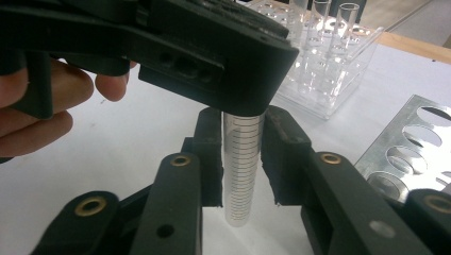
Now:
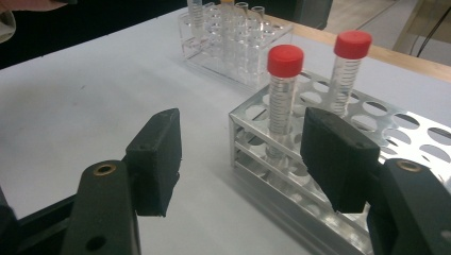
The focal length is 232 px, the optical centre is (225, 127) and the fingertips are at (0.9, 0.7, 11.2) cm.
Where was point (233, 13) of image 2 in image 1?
[300, 10]
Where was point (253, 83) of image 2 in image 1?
[319, 104]
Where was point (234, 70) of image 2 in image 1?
[293, 86]
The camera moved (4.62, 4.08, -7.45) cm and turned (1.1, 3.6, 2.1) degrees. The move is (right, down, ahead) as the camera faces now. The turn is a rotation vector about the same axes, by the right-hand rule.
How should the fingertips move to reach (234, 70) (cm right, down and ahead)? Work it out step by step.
Match in image 1: (293, 86)
Lens distortion: small
Corrected for the turn = (293, 86) rotated by (-1.1, -3.6, -2.1) degrees = (276, 89)
Shift in x = 276 − 234 = 42 px
Pixels from centre = 276 − 225 = 51 px
Depth = (focal length × move right − pixels from centre × move ahead) / shift = (232 × 4.62 − 51 × (-7.45)) / 42 = (1071.84 − (-379.95)) / 42 = 1451.79 / 42 = 34.6 cm
Right of the camera = (x − centre x) × depth / focal length = (234 − 225) × 34.6 / 232 = 1.3 cm
Down from the camera = (y − centre y) × depth / focal length = (70 − 127) × 34.6 / 232 = -8.5 cm
Offset = (right, down, depth) − fingertips = (1.3, -8.5, 34.6) − (0.9, 0.7, 11.2) = (0.4, -9.2, 23.4) cm
Would the fingertips close on that exact spot? no
